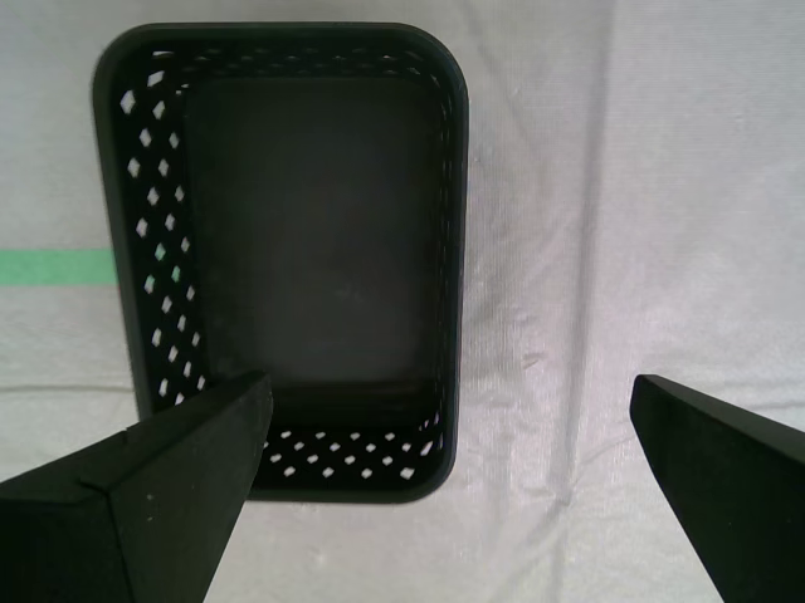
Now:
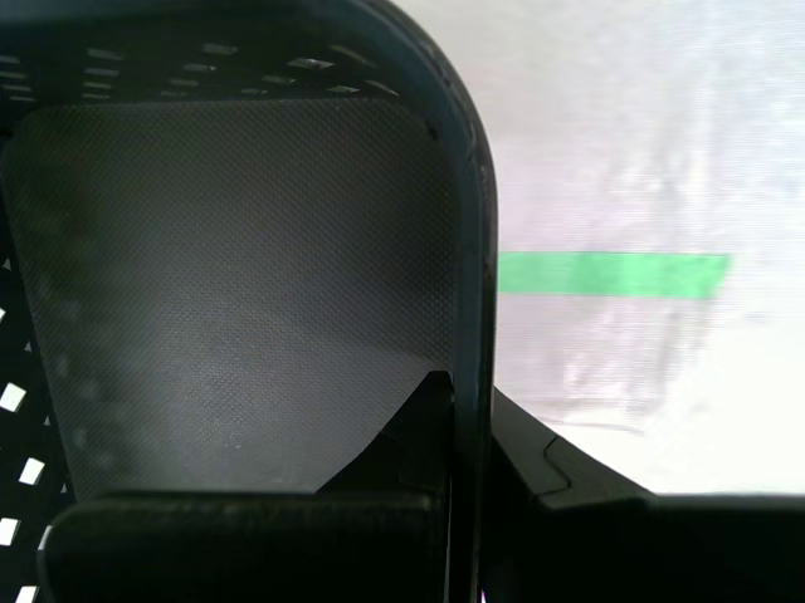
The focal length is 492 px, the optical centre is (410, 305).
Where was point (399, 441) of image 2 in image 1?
on the gripper
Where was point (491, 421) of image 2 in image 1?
on the gripper
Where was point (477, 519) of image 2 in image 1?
on the gripper
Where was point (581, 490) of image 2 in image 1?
on the gripper
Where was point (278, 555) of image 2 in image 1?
on the gripper
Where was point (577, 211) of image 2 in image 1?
hidden
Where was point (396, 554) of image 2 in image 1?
on the gripper
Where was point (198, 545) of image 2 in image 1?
on the gripper
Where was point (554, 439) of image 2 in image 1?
on the gripper
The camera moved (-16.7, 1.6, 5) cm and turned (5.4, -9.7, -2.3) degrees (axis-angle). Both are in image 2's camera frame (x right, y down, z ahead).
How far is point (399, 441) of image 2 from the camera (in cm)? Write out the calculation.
Match in image 1: it moves with the camera, so can't triangulate
Estimated depth ≈ 7.2 cm
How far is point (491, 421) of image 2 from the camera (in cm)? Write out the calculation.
Match in image 1: it moves with the camera, so can't triangulate
Estimated depth ≈ 7.7 cm
